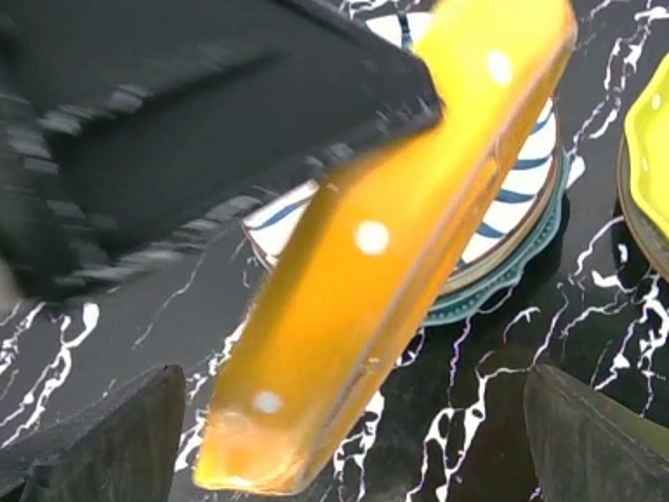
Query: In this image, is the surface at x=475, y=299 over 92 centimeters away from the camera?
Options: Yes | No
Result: No
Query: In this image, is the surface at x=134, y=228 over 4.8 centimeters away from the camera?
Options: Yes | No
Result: Yes
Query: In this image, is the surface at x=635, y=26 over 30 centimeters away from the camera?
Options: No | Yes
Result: Yes
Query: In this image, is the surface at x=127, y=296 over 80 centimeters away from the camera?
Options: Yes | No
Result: No
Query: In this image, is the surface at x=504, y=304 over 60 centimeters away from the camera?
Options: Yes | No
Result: No
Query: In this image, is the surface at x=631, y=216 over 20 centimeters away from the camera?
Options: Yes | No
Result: Yes
